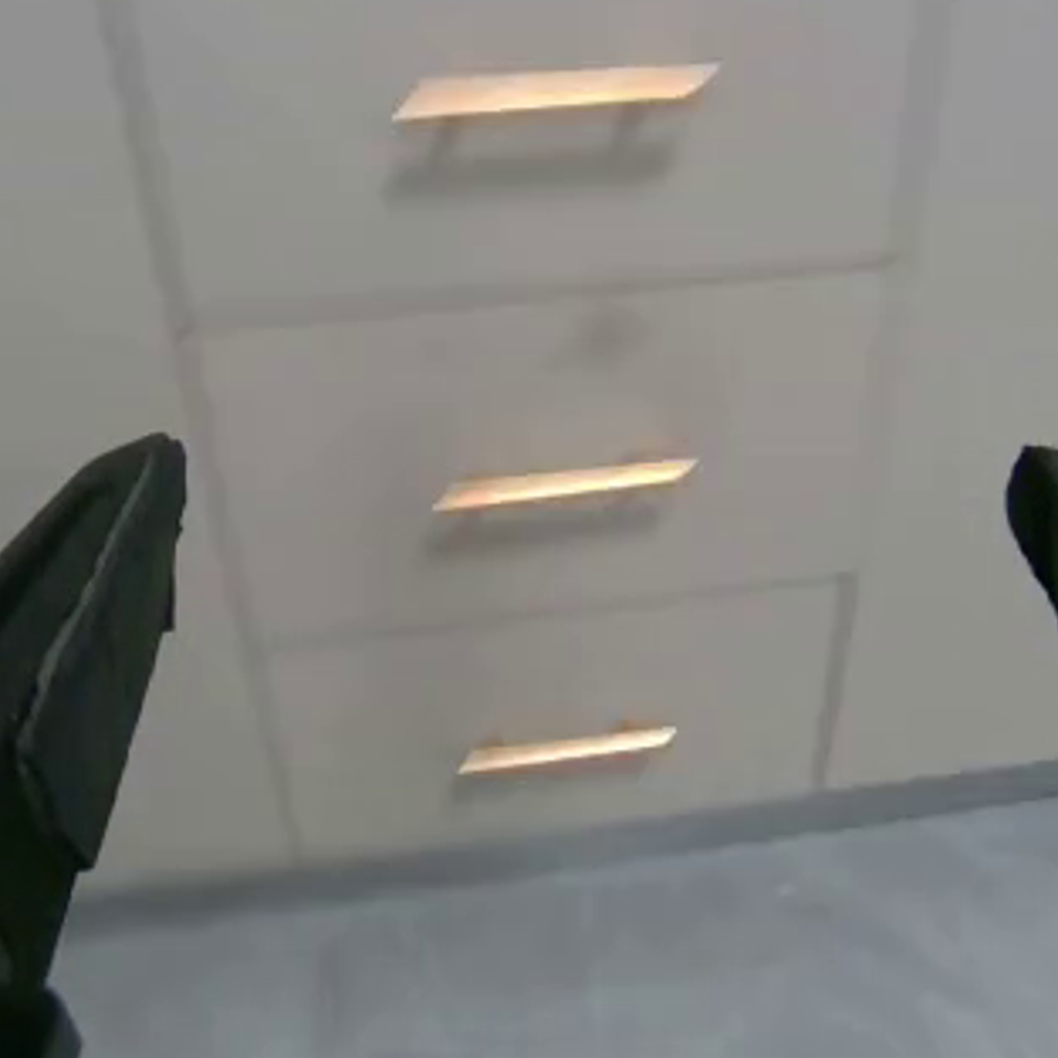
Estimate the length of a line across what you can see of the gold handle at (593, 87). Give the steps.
Physical size ≈ 15.7 cm
Opposite edges: (402, 101), (709, 79)
Size in the image = √((709 − 402)² + (101 − 79)²) = 308 px
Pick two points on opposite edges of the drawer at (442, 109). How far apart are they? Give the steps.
Physical size ≈ 38.7 cm
Opposite edges: (158, 111), (901, 107)
Size in the image = √((901 − 158)² + (111 − 107)²) = 743 px
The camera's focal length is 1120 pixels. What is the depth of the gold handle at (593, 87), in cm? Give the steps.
Depth = focal length × physical size / size in the image = 1120 × 15.7 / 308 = 57.1 cm
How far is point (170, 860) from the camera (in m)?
0.806
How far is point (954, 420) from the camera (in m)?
0.713
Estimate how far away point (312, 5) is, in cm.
52.5
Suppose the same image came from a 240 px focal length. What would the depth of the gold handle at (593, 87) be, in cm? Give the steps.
Depth = focal length × physical size / size in the image = 240 × 15.7 / 308 = 12.2 cm
